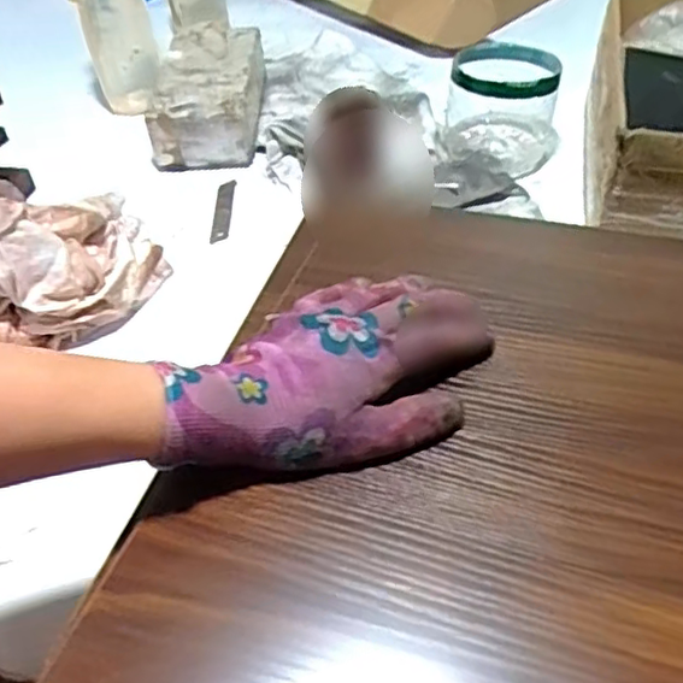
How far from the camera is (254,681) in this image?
30.2 cm

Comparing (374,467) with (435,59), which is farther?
(435,59)

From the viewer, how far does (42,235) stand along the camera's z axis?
1.898ft

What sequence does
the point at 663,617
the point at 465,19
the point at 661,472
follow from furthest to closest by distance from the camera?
1. the point at 465,19
2. the point at 661,472
3. the point at 663,617

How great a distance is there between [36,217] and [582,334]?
0.429m

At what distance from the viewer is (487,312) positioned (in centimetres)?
44.1

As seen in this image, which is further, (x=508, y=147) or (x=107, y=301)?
(x=508, y=147)

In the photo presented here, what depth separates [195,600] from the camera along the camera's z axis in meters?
0.326

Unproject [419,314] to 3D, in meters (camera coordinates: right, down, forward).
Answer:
(0.043, -0.014, 0.411)

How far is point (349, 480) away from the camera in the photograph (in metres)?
0.367

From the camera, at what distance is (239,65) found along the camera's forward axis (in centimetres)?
81.5

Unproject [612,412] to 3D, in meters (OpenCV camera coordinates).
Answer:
(0.140, 0.037, 0.389)

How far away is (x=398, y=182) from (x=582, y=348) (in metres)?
0.356

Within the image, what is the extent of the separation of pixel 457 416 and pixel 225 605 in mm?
143

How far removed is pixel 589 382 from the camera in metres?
0.404

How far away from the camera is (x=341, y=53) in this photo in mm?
901

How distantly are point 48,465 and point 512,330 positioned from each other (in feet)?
0.848

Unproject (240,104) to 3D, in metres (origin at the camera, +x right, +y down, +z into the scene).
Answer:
(-0.101, -0.236, 0.749)

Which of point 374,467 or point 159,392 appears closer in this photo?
point 159,392

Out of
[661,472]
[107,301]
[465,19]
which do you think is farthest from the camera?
[465,19]

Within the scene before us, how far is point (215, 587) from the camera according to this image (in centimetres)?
33.1

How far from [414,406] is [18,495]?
0.896 feet

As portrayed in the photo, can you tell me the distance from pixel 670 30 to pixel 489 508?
0.579 m
